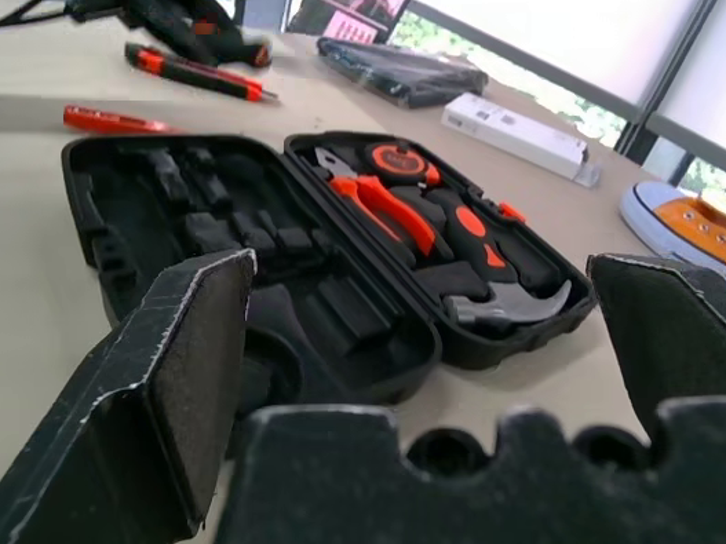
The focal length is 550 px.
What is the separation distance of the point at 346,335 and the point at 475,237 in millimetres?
141

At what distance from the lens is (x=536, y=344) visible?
327mm

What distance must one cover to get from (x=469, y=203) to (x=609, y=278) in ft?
1.12

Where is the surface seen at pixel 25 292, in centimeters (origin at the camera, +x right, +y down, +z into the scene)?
(-16.3, 1.0, 26.9)

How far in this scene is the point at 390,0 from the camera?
0.97 meters

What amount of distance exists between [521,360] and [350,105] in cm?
40.6

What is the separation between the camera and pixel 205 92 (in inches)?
21.43

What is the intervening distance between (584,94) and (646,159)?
150 mm

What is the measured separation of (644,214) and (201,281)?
508mm

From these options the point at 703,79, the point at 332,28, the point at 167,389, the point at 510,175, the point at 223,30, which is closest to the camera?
the point at 167,389

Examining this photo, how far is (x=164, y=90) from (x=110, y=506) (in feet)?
1.72

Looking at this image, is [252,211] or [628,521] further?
[252,211]

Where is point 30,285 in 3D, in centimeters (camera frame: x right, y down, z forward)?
(-16.3, 0.7, 27.4)

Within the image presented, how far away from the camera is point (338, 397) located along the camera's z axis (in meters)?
0.24

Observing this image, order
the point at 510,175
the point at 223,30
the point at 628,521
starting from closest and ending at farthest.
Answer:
the point at 628,521
the point at 223,30
the point at 510,175

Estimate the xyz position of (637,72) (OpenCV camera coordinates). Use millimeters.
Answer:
(418, -304, 794)

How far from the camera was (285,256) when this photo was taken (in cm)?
32.2

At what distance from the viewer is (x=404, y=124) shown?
618mm

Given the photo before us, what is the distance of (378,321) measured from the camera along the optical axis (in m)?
0.29

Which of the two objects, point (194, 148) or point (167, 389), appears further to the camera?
point (194, 148)

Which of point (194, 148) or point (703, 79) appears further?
point (703, 79)

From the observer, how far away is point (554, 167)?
0.61 meters

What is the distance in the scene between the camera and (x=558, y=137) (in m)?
0.66
